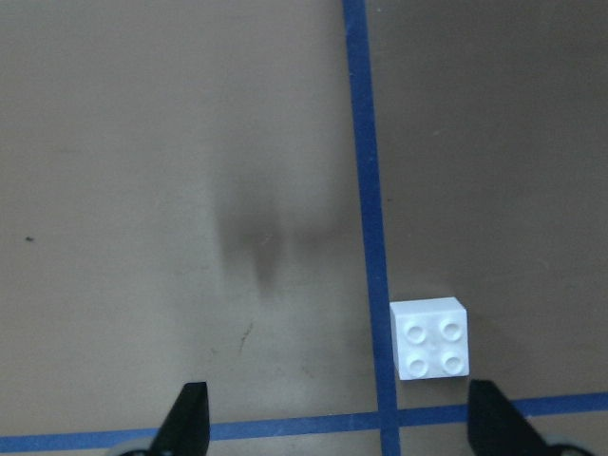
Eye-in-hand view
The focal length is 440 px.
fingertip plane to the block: 0.042 metres
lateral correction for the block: right
